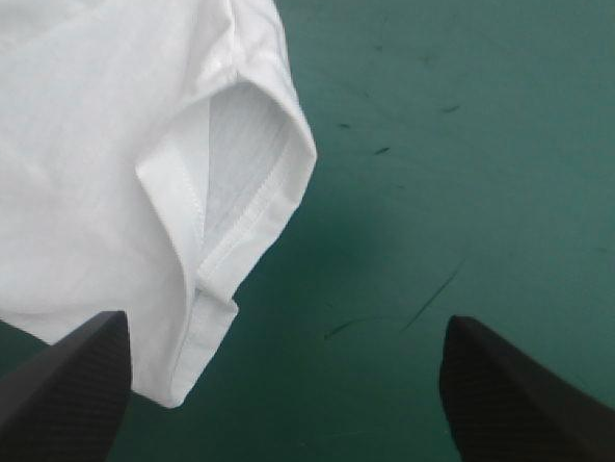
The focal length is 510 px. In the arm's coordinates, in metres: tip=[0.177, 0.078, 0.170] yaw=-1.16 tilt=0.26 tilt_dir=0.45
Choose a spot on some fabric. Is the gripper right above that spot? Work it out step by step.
Fabric: at (133, 151)
Where the gripper would land: (286, 269)
Gap right in the picture ≈ -0.063 m
Gap up in the picture ≈ 0.047 m
Picture right, in the arm's axes = (cos(yaw), sin(yaw)) = (cos(-1.16), sin(-1.16)) = (0.399, -0.917)
Picture up, in the arm's axes = (-sin(yaw), cos(yaw)) = (0.917, 0.399)
Move = gap right × picture right + gap up × picture up = -0.063 × (0.399, -0.917) + 0.047 × (0.917, 0.399) = (0.018, 0.077) m
Target = tip + move = (0.177, 0.078) + (0.018, 0.077) = (0.195, 0.155) m
Length of the move = √(0.018² + 0.077²) = 0.079 m
Lined up (within 0.02 m)? 0.079 ≥ 0.02, so no
